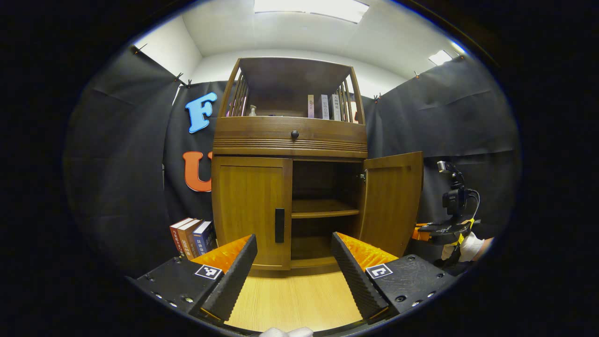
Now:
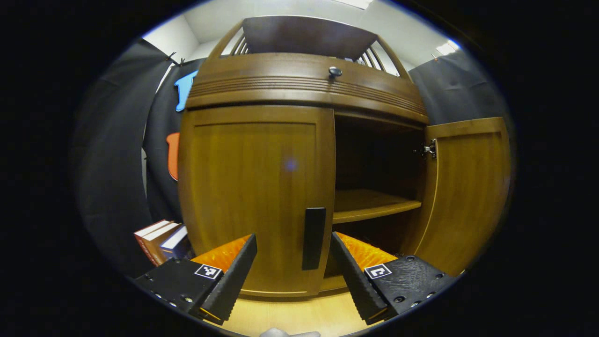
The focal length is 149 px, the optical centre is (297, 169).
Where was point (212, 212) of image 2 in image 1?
[230, 210]
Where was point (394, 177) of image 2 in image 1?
[347, 192]
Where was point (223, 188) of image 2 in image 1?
[237, 198]
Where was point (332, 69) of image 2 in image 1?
[293, 132]
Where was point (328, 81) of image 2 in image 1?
[291, 140]
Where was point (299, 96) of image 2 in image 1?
[274, 152]
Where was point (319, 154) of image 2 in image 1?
[283, 183]
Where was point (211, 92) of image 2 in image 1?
[227, 146]
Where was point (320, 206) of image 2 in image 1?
[284, 208]
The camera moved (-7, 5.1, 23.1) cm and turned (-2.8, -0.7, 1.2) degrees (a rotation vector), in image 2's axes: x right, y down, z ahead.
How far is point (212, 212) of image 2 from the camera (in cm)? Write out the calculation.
Same point in image 1: (230, 210)
Lens distortion: too large to triangulate
Depth by eye ~ 20.0 cm
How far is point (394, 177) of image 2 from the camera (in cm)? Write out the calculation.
Same point in image 1: (347, 192)
Lens distortion: too large to triangulate
Depth by eye ~ 39.5 cm
